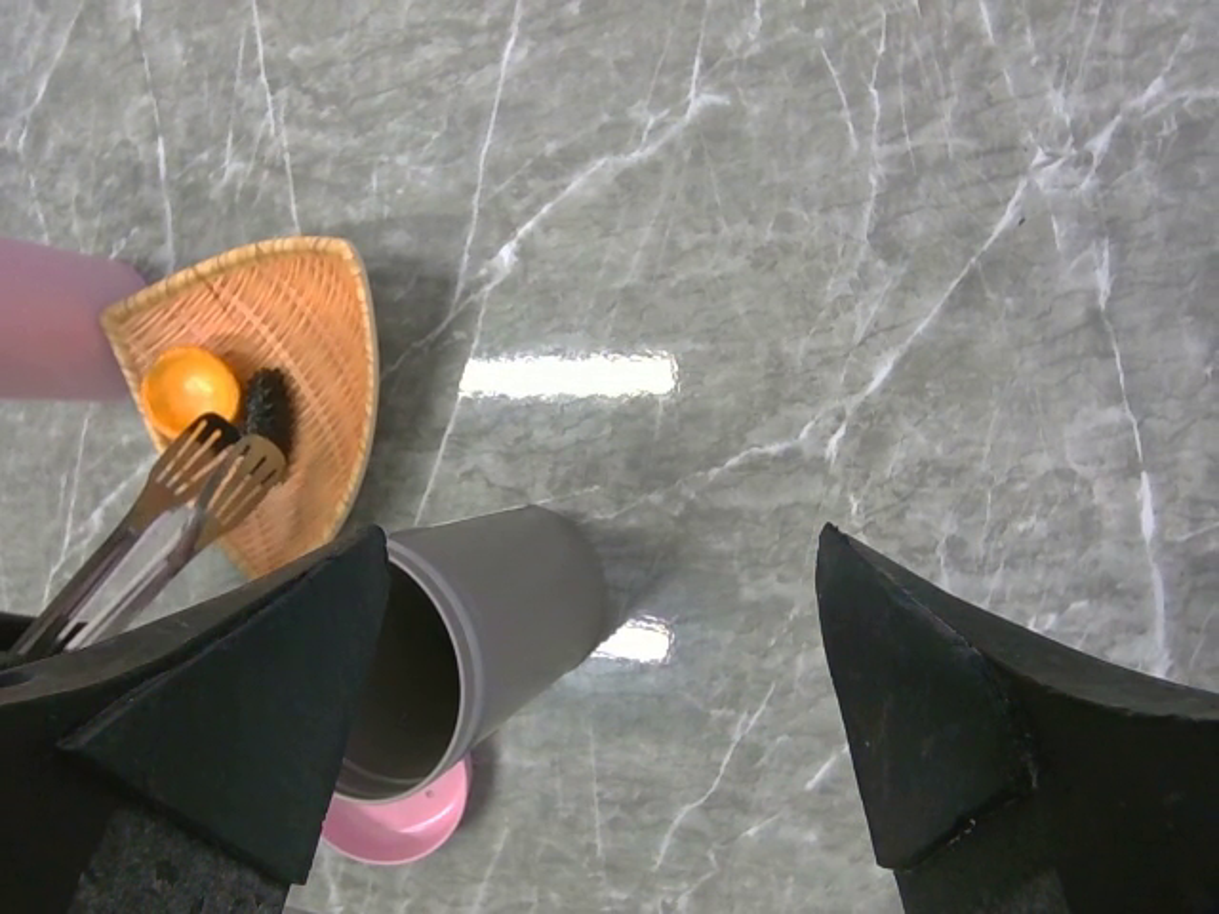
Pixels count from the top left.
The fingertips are 26.3 centimeters off the tabletop.
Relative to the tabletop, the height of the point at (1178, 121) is 0.0 centimeters.
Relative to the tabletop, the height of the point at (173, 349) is 4.0 centimeters.
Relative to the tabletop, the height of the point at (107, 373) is 2.9 centimeters.
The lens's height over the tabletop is 40.3 centimeters.
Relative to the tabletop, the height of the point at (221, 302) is 2.1 centimeters.
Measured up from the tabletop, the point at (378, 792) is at 15.3 centimeters.
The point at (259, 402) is 2.4 centimeters above the tabletop.
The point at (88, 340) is 4.9 centimeters above the tabletop.
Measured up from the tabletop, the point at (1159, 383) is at 0.0 centimeters.
